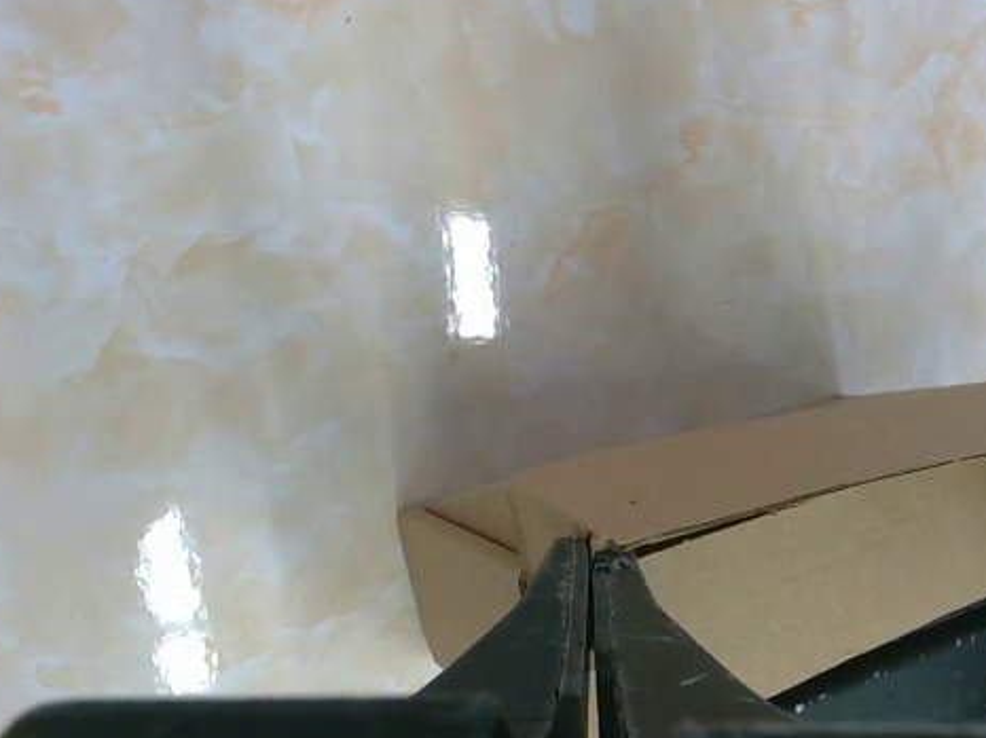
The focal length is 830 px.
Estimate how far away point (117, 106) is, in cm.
19.5
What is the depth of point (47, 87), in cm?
18.8
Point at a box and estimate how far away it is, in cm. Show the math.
Pixel: (800, 536)
Opposite edges: (796, 414), (851, 657)
Size in the image = sqrt((851 - 796)^2 + (657 - 414)^2) = 249 px
Actual size ≈ 6.7 cm
Depth = focal length * actual size / size in the image = 830 * 6.7 / 249 = 22.3 cm
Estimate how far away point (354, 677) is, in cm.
25.4
